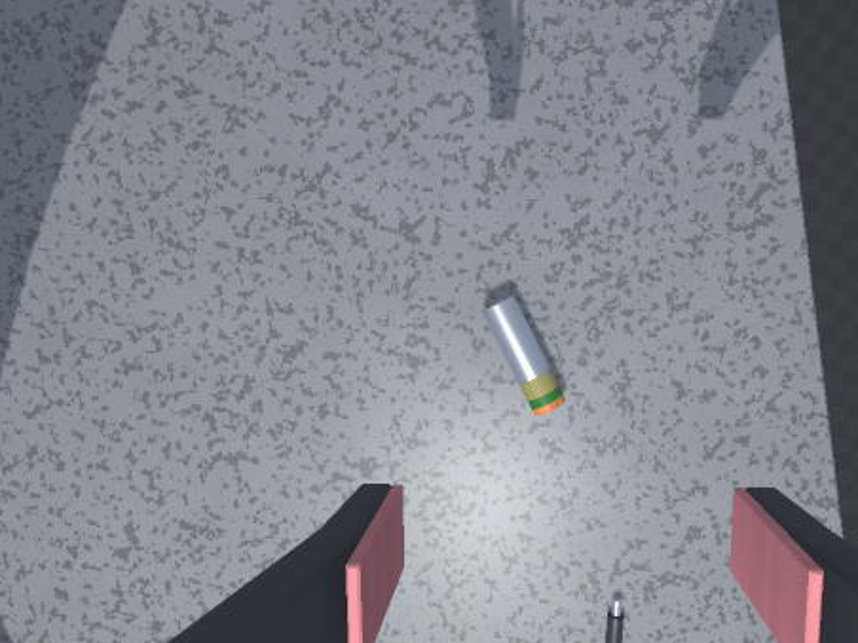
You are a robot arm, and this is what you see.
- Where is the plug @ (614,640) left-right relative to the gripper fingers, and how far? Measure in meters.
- Right 0.047 meters
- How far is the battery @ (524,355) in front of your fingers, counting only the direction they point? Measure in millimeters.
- 215 millimeters
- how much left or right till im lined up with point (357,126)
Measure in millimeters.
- Left 109 millimeters
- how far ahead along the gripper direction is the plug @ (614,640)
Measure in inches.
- 8.7 inches
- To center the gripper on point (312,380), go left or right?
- Left
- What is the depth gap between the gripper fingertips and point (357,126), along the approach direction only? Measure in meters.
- 0.239 meters
